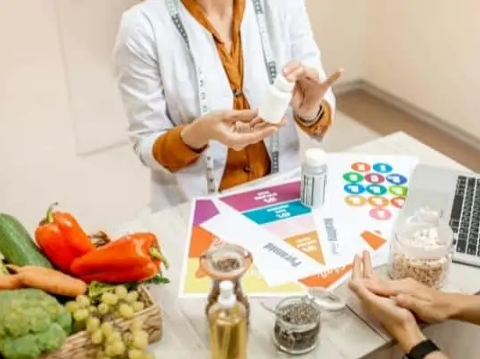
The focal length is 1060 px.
What's the depth to the red bell pepper at <122, 260>?
[a] 81 cm
[b] 42 cm
[c] 158 cm
c
Can you tell if the jar of seeds at <226, 270> is more than 320 cm away from the camera?
[a] Yes
[b] No
b
Pick the nearer of the spot at pixel <139, 255> and the spot at pixel <179, 64>.
[a] the spot at pixel <139, 255>
[b] the spot at pixel <179, 64>
a
